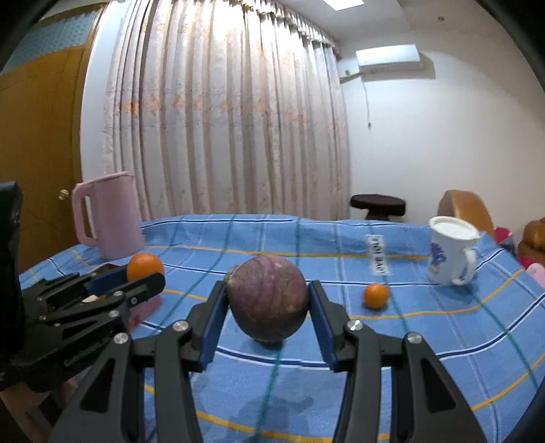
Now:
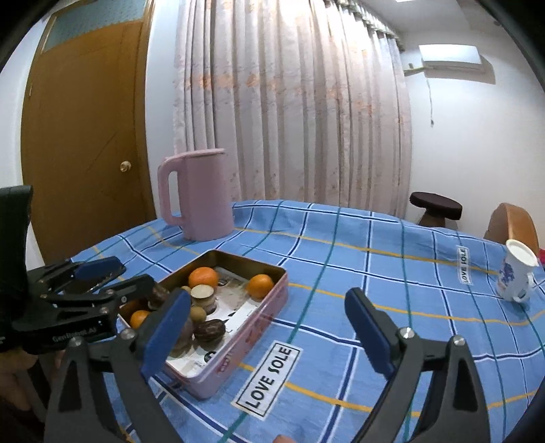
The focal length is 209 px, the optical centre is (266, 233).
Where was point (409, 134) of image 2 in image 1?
[346, 139]
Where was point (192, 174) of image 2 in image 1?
[100, 197]
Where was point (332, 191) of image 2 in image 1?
[263, 204]
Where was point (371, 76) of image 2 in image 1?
[303, 86]
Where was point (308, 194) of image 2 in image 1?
[238, 208]
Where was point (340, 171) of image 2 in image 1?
[271, 183]
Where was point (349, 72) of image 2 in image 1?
[278, 84]
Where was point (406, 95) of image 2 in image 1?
[341, 102]
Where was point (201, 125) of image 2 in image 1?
[128, 149]
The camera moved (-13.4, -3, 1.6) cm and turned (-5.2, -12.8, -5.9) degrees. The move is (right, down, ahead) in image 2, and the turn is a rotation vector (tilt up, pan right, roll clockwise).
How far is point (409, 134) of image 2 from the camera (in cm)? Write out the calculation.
Same point in image 1: (346, 139)
Lens distortion: too large to triangulate
Depth ≈ 181.3 cm
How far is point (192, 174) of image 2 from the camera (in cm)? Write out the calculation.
Same point in image 1: (100, 197)
Lens distortion: too large to triangulate
Depth ≈ 43.9 cm
